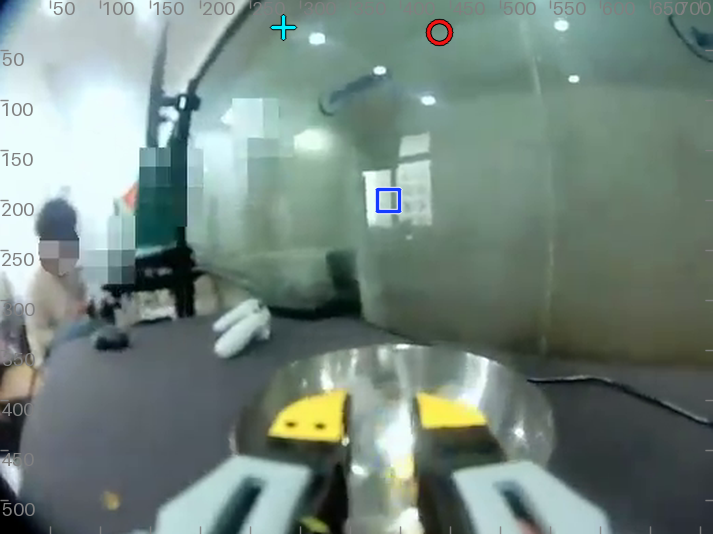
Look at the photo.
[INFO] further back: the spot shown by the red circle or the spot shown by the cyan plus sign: the spot shown by the cyan plus sign
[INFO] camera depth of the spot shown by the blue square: 57.1 centimeters
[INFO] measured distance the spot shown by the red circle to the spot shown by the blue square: 37.4 centimeters
